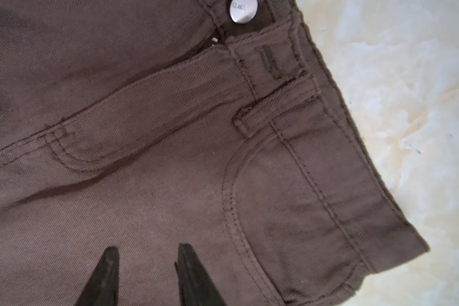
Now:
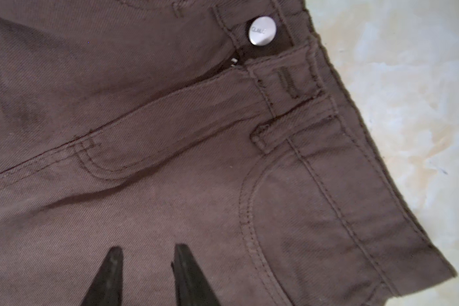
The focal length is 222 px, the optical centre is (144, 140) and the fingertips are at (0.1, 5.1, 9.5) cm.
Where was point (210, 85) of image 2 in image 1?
[189, 66]
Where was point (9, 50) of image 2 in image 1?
out of view
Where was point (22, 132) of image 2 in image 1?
out of view
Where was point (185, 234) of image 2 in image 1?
[168, 224]
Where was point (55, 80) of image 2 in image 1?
[20, 64]
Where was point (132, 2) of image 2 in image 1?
out of view
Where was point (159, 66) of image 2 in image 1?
[136, 47]
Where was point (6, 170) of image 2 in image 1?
out of view
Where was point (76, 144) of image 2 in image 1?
[48, 134]
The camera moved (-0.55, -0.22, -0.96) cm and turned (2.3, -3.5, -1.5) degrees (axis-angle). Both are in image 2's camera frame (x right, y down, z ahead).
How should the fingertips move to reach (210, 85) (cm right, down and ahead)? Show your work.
Same point in image 1: (189, 66)
Lens distortion: small
Corrected for the turn = (189, 66) rotated by (-2.3, 3.5, 1.5) degrees = (204, 76)
Shift in y = 76 - 85 = -9 px, too small to triangulate
Depth: about 13.8 cm
Right of the camera: about 4.1 cm
Down from the camera: about -3.2 cm
From the fingertips = (right, down, depth) - fingertips = (4.1, -3.2, 13.8) - (0.1, 5.1, 9.5) = (4.0, -8.3, 4.3) cm
Is that point where the fingertips would close? no
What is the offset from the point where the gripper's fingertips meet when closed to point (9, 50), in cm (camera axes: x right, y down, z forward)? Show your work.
Same point in image 1: out of view, so can't triangulate
Depth: about 14.0 cm
Right of the camera: about -8.6 cm
Down from the camera: about -5.3 cm
From the fingertips = (right, down, depth) - fingertips = (-8.6, -5.3, 14.0) - (0.1, 5.1, 9.5) = (-8.7, -10.4, 4.5) cm
Is that point where the fingertips would close? no
